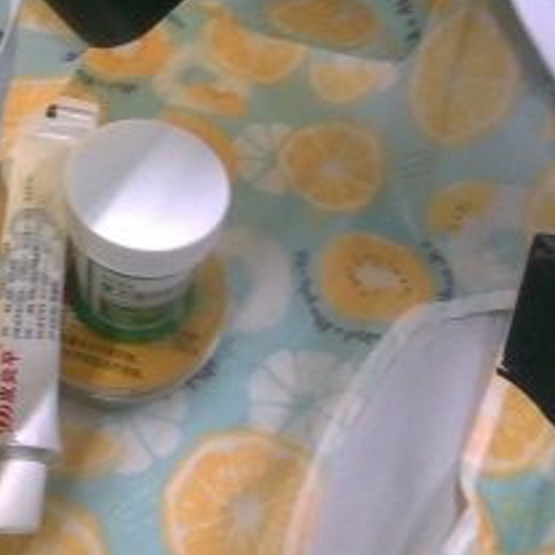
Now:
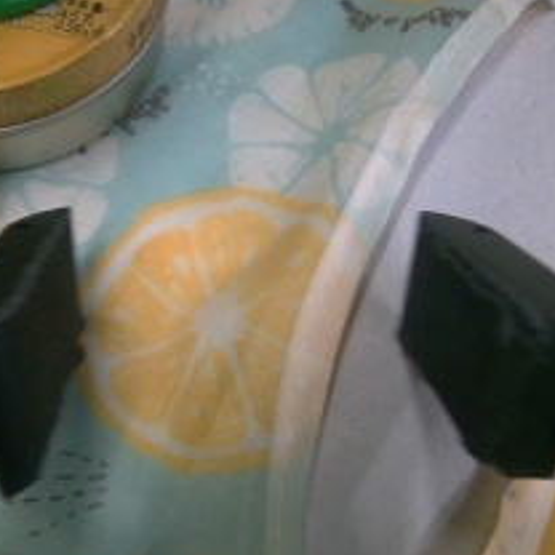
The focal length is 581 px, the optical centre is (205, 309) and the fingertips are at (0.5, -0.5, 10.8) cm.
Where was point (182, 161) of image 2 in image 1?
[223, 409]
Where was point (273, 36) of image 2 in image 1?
[274, 331]
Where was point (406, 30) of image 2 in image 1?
[348, 341]
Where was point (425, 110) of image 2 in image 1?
[357, 398]
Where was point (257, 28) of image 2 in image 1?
[265, 326]
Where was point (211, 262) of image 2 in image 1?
[240, 474]
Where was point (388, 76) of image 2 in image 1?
[338, 370]
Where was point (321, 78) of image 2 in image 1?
[300, 362]
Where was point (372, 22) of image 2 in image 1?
[329, 327]
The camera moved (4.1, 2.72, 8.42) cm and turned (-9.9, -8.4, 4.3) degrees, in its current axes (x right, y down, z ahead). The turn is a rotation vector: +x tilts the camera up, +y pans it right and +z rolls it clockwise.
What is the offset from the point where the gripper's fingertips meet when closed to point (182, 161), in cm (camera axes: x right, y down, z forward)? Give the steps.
In image 1: (223, 409)
Lens distortion: small
Corrected for the turn = (223, 409) rotated by (9.9, 8.4, -4.3) degrees = (312, 303)
Disparity in y = 303 - 161 = 142 px
Pixels from centre = 303 - 309 = -6 px
Depth = (focal length × move down - pixels from centre × move ahead) / disparity = (581 × 2.72 - (-6) × 8.42) / 142 = (1580.32 - (-50.52)) / 142 = 1630.84 / 142 = 11.5 cm
Right of the camera = (x - centre x) × depth / focal length = (182 - 205) × 11.5 / 581 = -0.5 cm
Down from the camera = (y - centre y) × depth / focal length = (161 - 309) × 11.5 / 581 = -2.9 cm
From the fingertips = (right, down, depth) - fingertips = (-0.5, -2.9, 11.5) - (0.5, -0.5, 10.8) = (-1.0, -2.4, 0.7) cm
Between the fingers? no
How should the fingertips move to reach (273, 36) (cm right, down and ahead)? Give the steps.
In image 1: (274, 331)
Lens distortion: small
Corrected for the turn = (274, 331) rotated by (9.9, 8.4, -4.3) degrees = (361, 220)
Disparity in y = 220 - 36 = 184 px
Pixels from centre = 220 - 309 = -89 px
Depth = (focal length × move down - pixels from centre × move ahead) / disparity = (581 × 2.72 - (-89) × 8.42) / 184 = (1580.32 - (-749.38)) / 184 = 2329.7 / 184 = 12.7 cm
Right of the camera = (x - centre x) × depth / focal length = (273 - 205) × 12.7 / 581 = 1.5 cm
Down from the camera = (y - centre y) × depth / focal length = (36 - 309) × 12.7 / 581 = -6.0 cm
From the fingertips = (right, down, depth) - fingertips = (1.5, -6.0, 12.7) - (0.5, -0.5, 10.8) = (1.0, -5.5, 1.9) cm
Between the fingers? no
